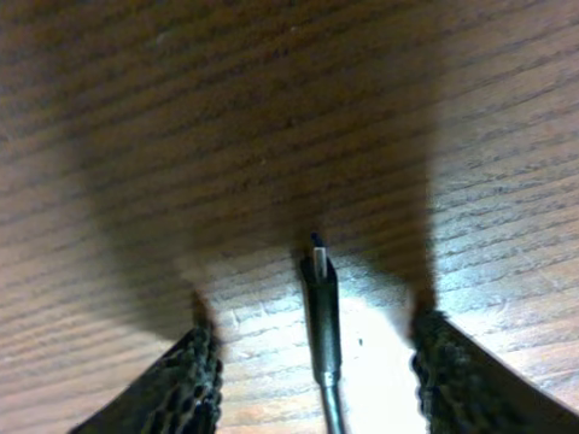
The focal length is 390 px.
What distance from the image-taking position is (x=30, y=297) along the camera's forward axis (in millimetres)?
91

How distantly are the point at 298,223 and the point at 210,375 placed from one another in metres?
0.043

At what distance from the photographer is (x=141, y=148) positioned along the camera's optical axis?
0.074 metres

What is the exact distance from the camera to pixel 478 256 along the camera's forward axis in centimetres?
8.5

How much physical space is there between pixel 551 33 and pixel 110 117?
0.078m

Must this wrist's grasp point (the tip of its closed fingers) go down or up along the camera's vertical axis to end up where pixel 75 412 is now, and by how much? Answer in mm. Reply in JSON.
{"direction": "down", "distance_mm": 20}

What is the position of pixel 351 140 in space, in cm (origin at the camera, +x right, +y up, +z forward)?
(1.2, 1.4, 7.3)

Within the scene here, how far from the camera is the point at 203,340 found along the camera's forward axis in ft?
0.297

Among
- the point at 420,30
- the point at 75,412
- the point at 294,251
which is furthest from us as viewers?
the point at 75,412

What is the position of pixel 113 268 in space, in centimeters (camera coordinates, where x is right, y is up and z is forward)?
(-3.8, -1.1, 8.7)

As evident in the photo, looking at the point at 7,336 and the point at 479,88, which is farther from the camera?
the point at 7,336

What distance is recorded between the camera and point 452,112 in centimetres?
7.0

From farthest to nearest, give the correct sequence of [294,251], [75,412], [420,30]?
1. [75,412]
2. [294,251]
3. [420,30]

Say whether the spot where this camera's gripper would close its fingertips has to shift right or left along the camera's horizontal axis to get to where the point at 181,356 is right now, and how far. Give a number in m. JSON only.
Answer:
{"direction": "left", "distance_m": 0.026}

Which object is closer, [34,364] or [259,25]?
[259,25]

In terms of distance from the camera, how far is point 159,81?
6.8 centimetres

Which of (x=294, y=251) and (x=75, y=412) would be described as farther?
(x=75, y=412)

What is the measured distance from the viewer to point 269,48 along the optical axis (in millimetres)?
66

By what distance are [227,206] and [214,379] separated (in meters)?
0.046

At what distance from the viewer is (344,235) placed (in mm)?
83

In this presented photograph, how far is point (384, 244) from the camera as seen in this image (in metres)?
0.084

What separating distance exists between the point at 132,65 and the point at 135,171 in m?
0.020

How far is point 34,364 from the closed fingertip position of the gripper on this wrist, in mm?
69

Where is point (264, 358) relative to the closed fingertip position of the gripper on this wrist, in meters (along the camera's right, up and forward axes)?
(-0.010, -0.002, 0.005)

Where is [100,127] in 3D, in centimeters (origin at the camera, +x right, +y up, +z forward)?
(-3.4, 1.6, 7.2)

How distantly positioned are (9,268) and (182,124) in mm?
53

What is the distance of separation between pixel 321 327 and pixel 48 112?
6.6 cm
